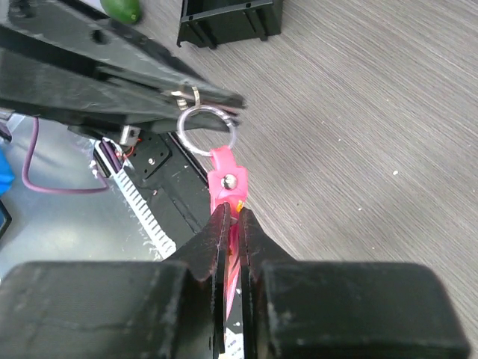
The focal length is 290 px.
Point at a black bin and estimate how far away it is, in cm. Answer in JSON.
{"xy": [211, 22], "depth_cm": 42.4}
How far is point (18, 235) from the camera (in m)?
0.59
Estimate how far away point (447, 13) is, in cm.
36.6
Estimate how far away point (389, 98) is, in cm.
37.5
